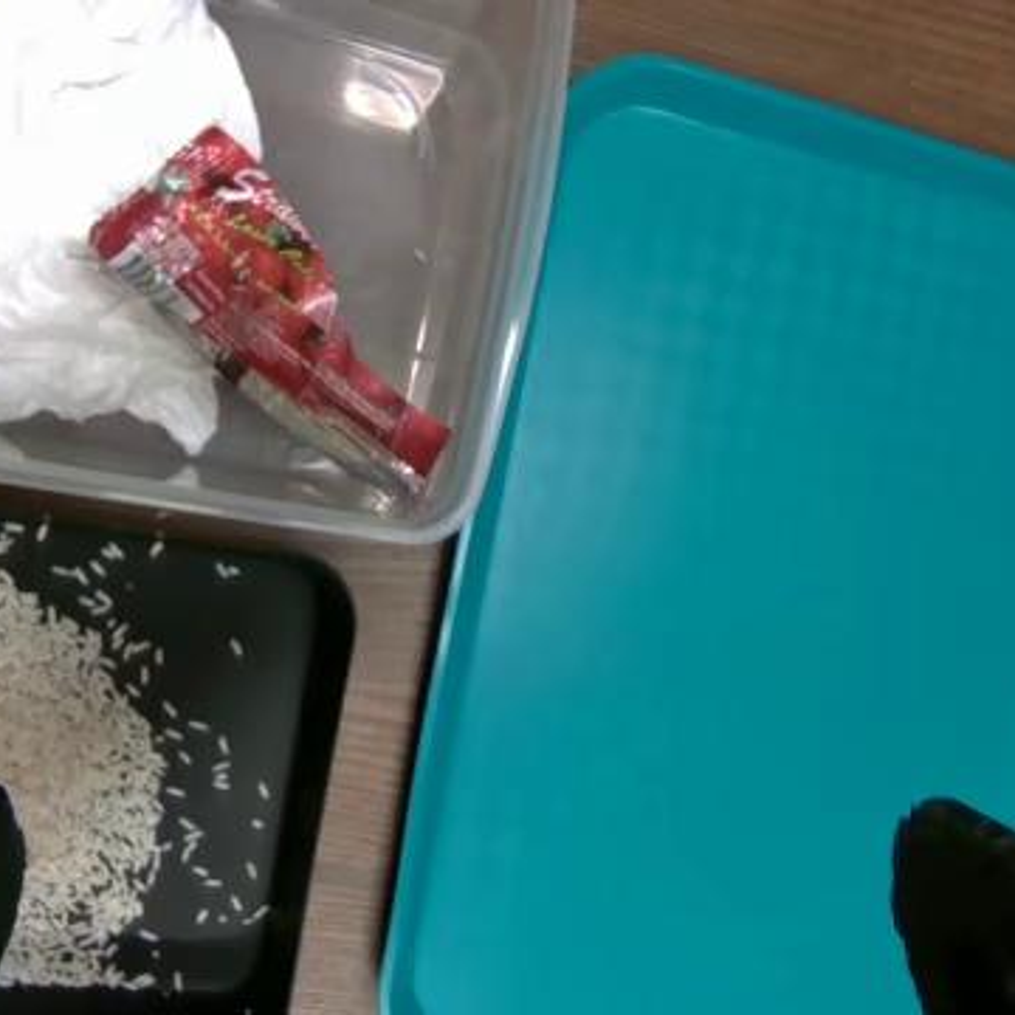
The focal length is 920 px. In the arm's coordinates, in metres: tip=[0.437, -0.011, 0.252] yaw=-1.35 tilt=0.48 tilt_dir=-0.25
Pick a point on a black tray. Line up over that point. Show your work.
Black tray: at (207, 596)
Spot straight below the gripper: (303, 576)
Error right in the image: about -0.035 m
Error up in the image: about -0.006 m
Image right, in the arm's axes = (cos(yaw), sin(yaw)) = (cos(-1.35), sin(-1.35)) = (0.219, -0.976)
Image up, in the arm's axes = (-sin(yaw), cos(yaw)) = (0.976, 0.219)
Move = error right * image right + error up * image up = -0.035 * (0.219, -0.976) + (-0.006) * (0.976, 0.219) = (-0.014, 0.033) m
Target = tip + move = (0.437, -0.011) + (-0.014, 0.033) = (0.423, 0.022) m
Length of the move = sqrt((-0.014)^2 + 0.033^2) = 0.036 m
Lined up to begin with (within 0.02 m)? 0.036 >= 0.02, so no
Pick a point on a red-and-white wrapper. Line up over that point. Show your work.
Red-and-white wrapper: at (207, 241)
Spot straight below the gripper: (303, 576)
Error right in the image: about -0.033 m
Error up in the image: about 0.113 m
Image right, in the arm's axes = (cos(yaw), sin(yaw)) = (cos(-1.35), sin(-1.35)) = (0.219, -0.976)
Image up, in the arm's axes = (-sin(yaw), cos(yaw)) = (0.976, 0.219)
Move = error right * image right + error up * image up = -0.033 * (0.219, -0.976) + 0.113 * (0.976, 0.219) = (0.103, 0.057) m
Target = tip + move = (0.437, -0.011) + (0.103, 0.057) = (0.540, 0.046) m
Length of the move = sqrt(0.103^2 + 0.057^2) = 0.118 m
Lined up to begin with (within 0.02 m)? 0.118 >= 0.02, so no
